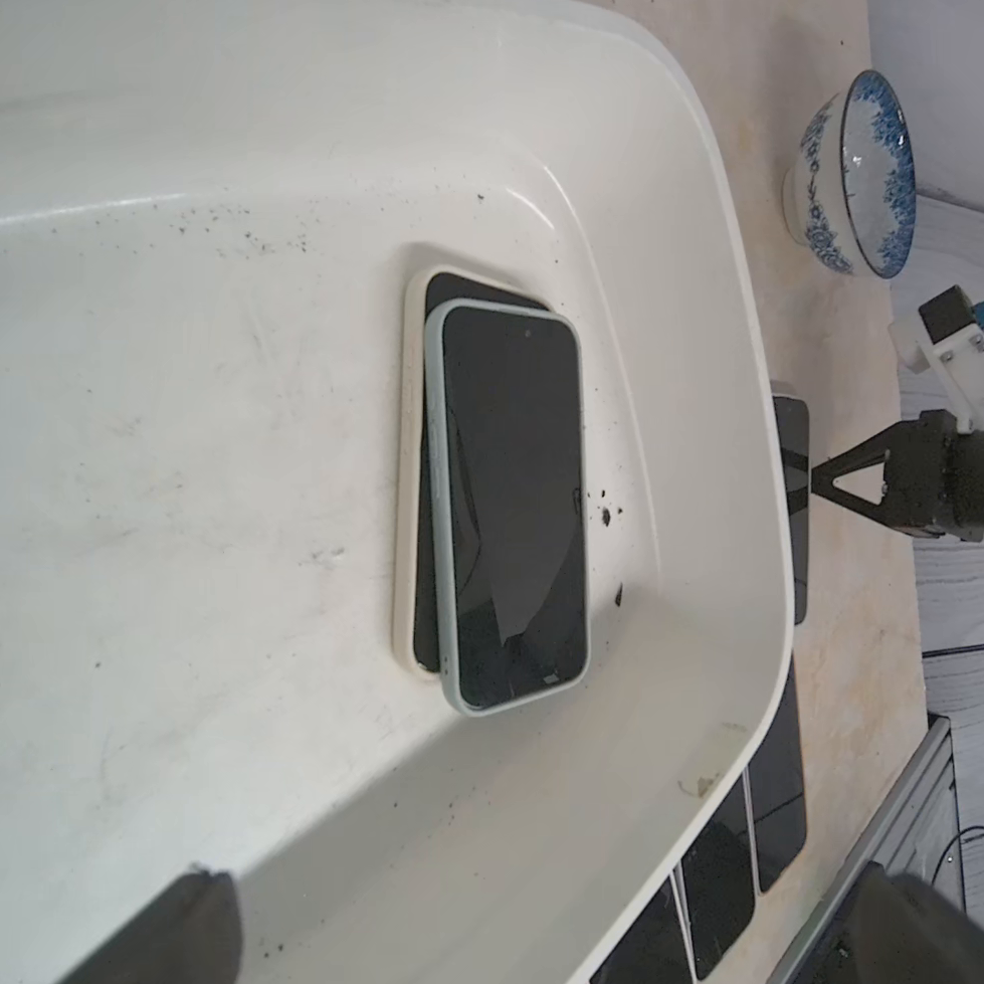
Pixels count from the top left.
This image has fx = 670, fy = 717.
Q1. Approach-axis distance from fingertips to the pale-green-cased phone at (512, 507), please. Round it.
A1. Approx. 0.18 metres.

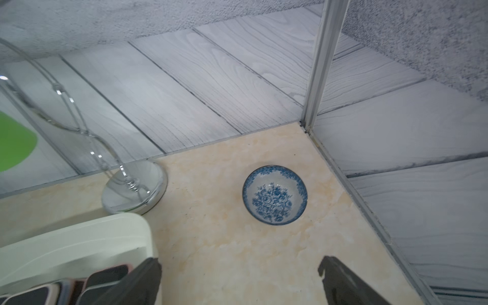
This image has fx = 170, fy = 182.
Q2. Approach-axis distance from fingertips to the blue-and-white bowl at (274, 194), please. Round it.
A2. Approx. 0.22 metres.

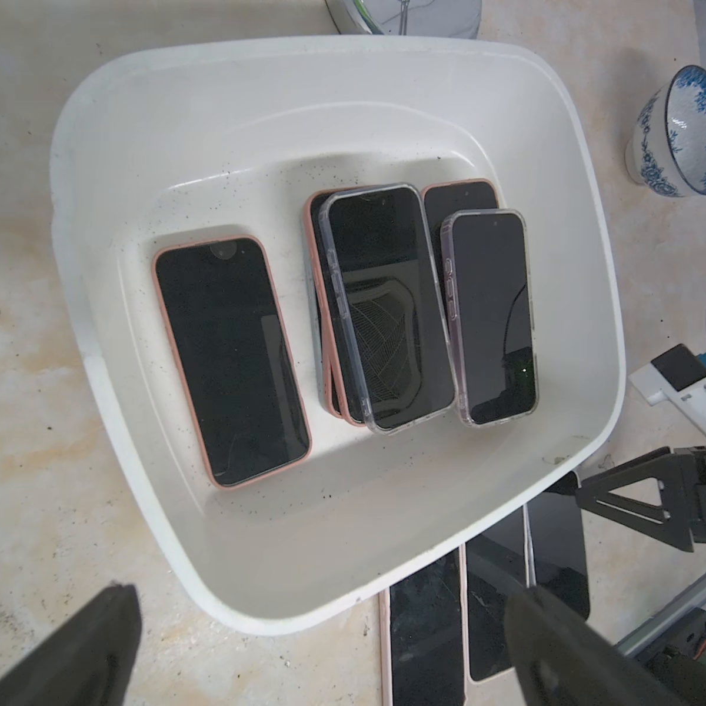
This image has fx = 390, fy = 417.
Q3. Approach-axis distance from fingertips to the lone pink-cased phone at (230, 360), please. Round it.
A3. Approx. 0.17 metres.

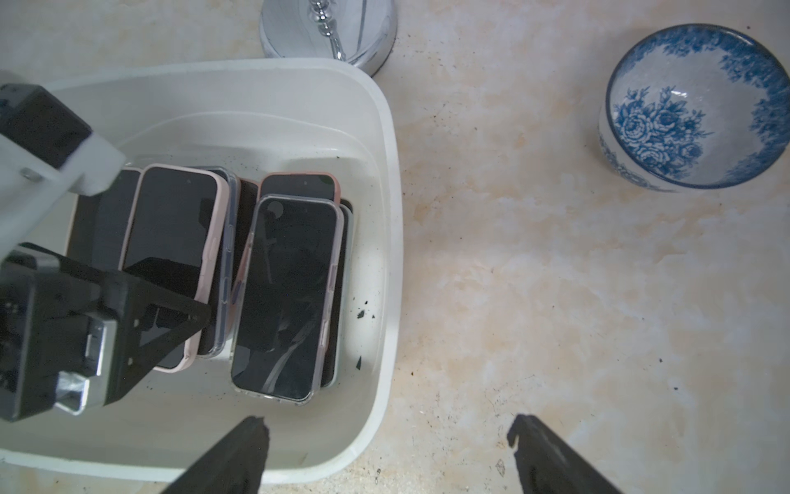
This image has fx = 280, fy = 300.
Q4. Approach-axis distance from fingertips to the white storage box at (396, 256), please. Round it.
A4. Approx. 0.10 metres.

